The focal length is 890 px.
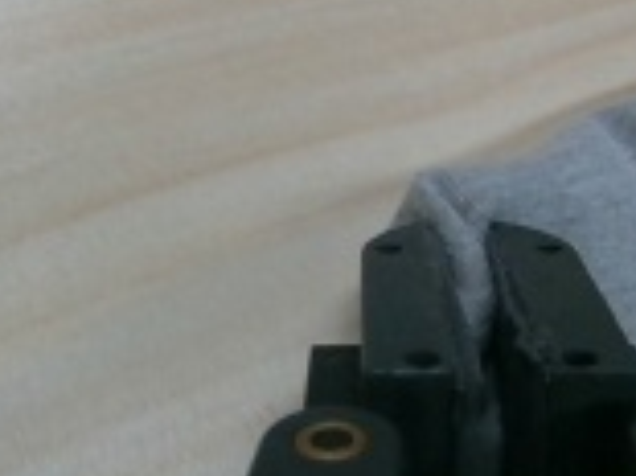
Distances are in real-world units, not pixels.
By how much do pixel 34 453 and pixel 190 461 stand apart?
0.019 m

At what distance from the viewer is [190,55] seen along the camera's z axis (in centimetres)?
14.5

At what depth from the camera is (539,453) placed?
0.076 metres

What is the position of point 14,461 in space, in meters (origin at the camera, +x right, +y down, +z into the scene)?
(-0.037, 0.027, 0.112)

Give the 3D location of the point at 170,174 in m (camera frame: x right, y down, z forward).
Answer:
(-0.022, -0.009, 0.134)

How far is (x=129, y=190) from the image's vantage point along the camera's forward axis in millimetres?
132

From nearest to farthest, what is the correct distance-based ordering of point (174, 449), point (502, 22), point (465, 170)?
point (174, 449), point (465, 170), point (502, 22)

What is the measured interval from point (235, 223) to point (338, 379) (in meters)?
0.049

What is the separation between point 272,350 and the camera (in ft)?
0.404

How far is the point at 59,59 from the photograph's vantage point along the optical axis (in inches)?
5.54

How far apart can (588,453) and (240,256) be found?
0.219ft

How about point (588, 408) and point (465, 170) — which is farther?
point (465, 170)

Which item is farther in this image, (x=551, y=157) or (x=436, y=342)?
(x=551, y=157)

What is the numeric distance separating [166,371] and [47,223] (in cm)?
2.7

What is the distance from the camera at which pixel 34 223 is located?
0.417 ft

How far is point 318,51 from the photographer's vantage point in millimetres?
150

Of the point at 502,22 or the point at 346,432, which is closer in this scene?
the point at 346,432

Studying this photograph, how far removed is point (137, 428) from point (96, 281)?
0.022 m

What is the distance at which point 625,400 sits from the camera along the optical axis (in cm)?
7.4

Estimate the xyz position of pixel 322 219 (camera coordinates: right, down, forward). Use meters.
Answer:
(0.001, -0.003, 0.134)

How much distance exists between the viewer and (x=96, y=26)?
0.145 meters

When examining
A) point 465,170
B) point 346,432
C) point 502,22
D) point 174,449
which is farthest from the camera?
point 502,22

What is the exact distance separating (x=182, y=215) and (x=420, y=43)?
5.4 cm
